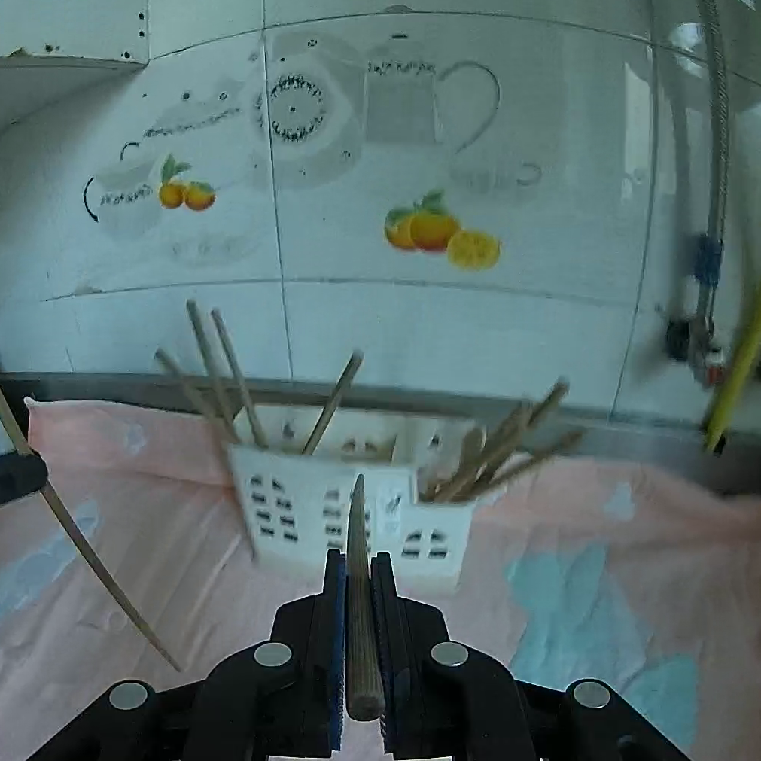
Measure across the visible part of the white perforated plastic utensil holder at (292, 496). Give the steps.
Physical size ≈ 18.7 cm
Edges: (235, 486), (474, 507)
Size in the image = √((474 − 235)² + (507 − 486)²) = 240 px
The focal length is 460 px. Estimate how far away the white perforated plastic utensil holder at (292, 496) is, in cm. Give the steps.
Distance = focal length × physical size ÷ size in the image = 460 × 18.7 ÷ 240 = 35.8 cm
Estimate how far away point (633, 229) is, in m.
0.309
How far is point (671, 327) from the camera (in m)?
0.343
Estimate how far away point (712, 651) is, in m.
0.290
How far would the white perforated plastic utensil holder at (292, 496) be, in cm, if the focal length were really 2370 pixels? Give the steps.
Distance = focal length × physical size ÷ size in the image = 2370 × 18.7 ÷ 240 = 184.7 cm
